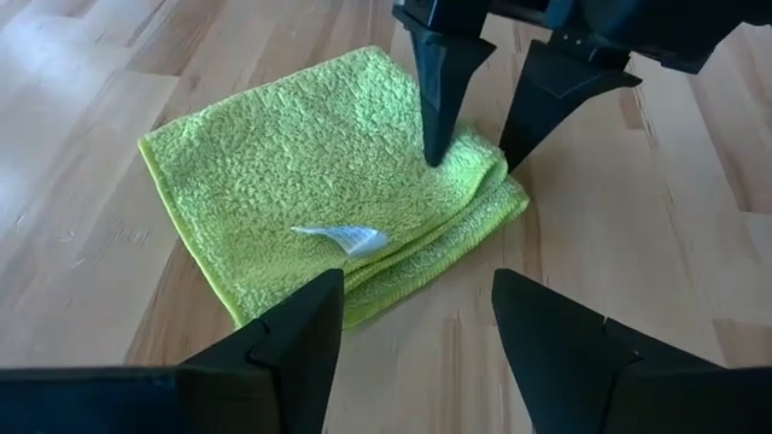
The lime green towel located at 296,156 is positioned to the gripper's left.
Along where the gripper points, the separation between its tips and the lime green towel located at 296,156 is 118 mm.
